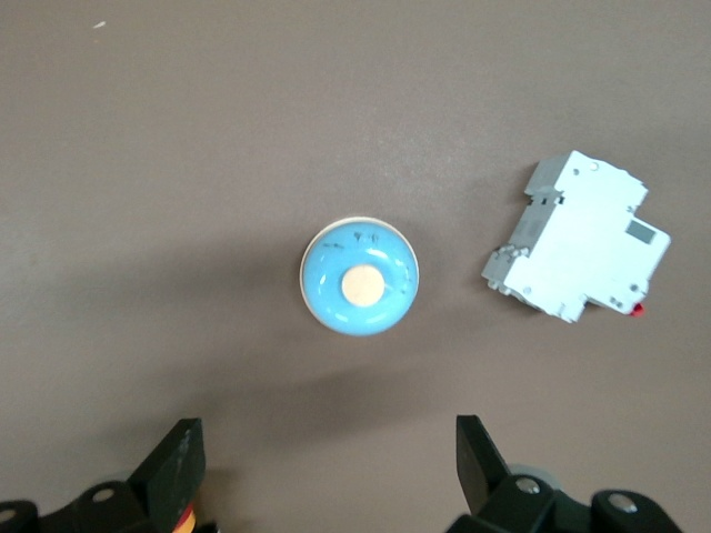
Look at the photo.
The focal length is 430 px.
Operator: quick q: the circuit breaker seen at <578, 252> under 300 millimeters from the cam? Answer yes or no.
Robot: Yes.
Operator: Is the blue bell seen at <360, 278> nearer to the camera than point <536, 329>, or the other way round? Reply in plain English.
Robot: Closer: the blue bell seen at <360, 278>
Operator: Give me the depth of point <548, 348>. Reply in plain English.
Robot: Close to 250 millimeters.
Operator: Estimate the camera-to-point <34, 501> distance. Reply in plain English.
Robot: Point <34, 501> sits about 246 millimeters away.
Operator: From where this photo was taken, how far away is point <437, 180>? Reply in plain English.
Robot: It's 237 millimeters away.
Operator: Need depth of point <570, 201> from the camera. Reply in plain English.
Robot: The depth is 207 millimeters.
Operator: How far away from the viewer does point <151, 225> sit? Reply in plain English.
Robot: I'd say 233 millimeters.
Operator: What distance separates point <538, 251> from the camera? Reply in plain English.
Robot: Somewhere near 209 millimeters.
